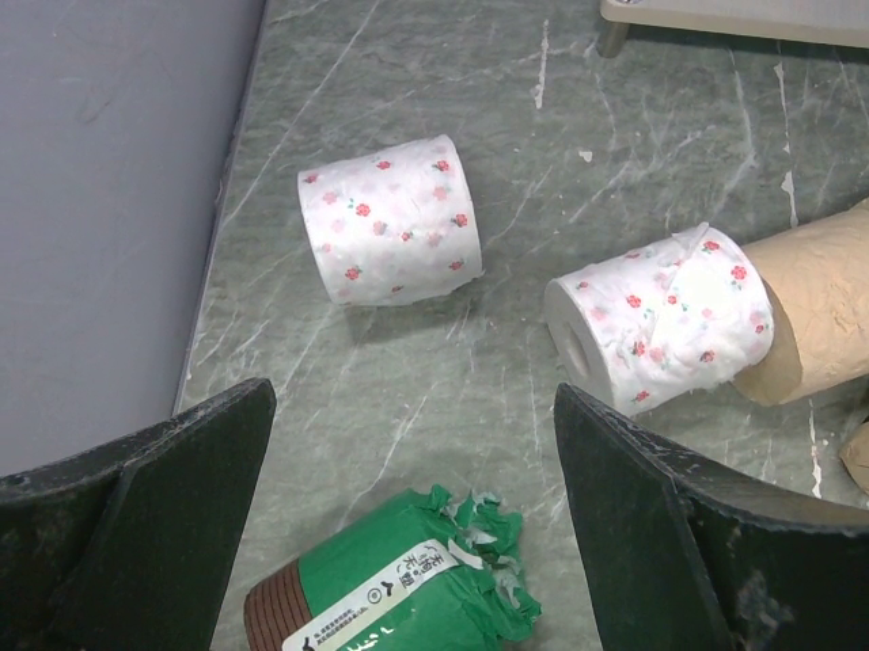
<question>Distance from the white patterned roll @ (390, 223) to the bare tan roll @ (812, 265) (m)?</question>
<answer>Approx. 0.28 m.</answer>
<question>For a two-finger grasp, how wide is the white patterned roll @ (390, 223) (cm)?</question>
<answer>Approx. 11 cm.</answer>
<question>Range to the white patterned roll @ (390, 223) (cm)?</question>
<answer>Approx. 36 cm.</answer>
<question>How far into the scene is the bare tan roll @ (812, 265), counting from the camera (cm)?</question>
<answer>Approx. 34 cm.</answer>
